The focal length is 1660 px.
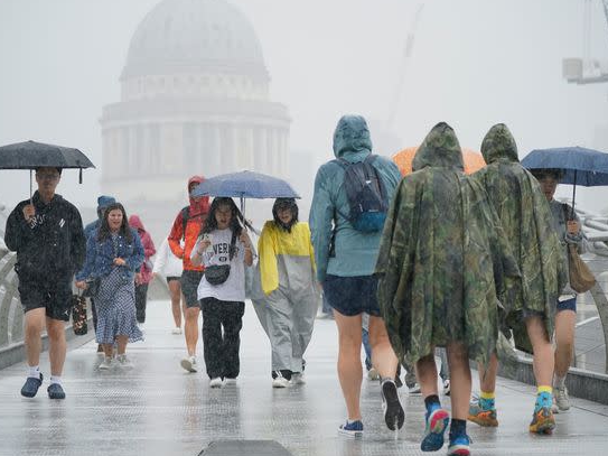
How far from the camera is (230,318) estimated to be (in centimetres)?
1288

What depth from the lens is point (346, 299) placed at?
873 centimetres

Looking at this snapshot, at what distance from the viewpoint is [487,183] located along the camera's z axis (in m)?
8.91

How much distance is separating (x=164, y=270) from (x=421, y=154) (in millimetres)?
12348

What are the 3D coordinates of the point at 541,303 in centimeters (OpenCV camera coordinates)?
(126, 40, 883)

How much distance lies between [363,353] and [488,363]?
1000 cm

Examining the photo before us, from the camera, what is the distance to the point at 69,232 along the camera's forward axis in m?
11.4

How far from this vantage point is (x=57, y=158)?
441 inches

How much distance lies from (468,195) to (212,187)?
4876 millimetres

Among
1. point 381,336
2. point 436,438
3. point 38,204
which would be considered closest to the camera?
point 436,438

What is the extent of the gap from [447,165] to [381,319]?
128 cm

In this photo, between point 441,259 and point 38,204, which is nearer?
point 441,259

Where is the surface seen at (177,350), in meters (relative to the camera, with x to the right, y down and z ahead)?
(-1.37, 1.32, 18.01)

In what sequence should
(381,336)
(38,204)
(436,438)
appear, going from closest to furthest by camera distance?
(436,438) < (381,336) < (38,204)

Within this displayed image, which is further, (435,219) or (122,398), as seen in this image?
(122,398)

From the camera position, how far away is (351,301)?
8.72m

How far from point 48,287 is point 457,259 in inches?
165

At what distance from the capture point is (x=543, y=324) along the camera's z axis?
8.93 m

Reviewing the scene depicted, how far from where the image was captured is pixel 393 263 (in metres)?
7.86

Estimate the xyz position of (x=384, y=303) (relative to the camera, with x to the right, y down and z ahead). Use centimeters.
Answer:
(39, 36, 794)

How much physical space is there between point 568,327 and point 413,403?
4.34ft

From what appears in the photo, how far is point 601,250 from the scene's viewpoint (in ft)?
34.4

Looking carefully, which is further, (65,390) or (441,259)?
(65,390)
